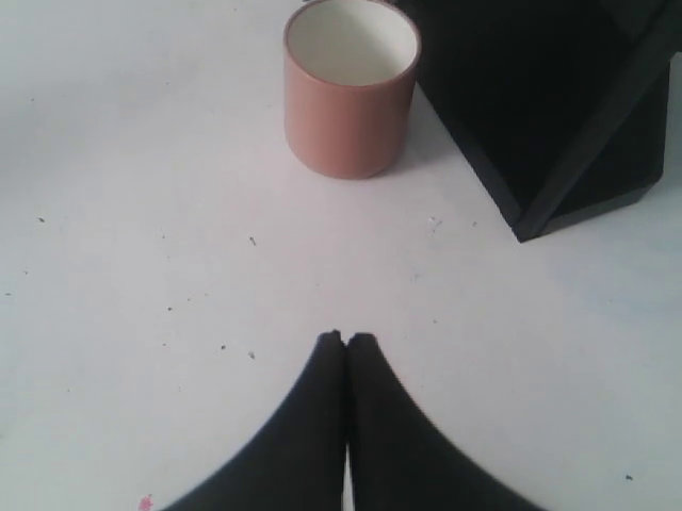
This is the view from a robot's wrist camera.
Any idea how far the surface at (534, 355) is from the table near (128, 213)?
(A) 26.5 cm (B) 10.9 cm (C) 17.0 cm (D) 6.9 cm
(A) 26.5 cm
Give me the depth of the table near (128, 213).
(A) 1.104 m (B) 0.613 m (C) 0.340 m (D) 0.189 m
(C) 0.340 m
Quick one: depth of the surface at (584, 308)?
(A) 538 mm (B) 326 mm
(B) 326 mm
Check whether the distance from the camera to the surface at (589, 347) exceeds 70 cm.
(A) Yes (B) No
(B) No
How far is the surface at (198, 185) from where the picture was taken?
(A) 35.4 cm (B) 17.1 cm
(A) 35.4 cm
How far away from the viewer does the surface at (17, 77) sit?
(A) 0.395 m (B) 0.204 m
(A) 0.395 m
